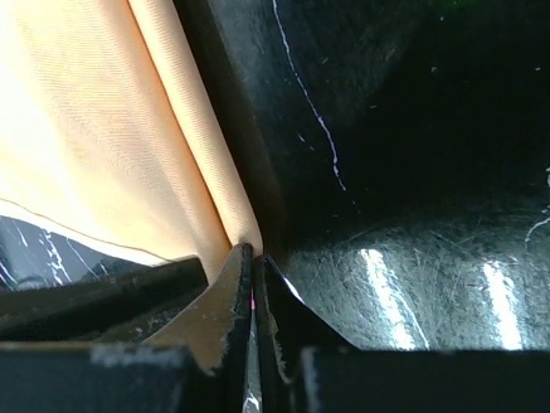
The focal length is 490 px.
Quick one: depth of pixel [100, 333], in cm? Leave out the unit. 14.5
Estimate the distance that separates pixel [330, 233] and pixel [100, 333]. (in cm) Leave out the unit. 7.4
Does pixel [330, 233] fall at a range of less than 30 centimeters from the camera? yes
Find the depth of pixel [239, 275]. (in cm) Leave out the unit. 12.0
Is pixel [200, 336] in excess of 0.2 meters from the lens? no
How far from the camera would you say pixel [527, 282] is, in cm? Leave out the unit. 10.5
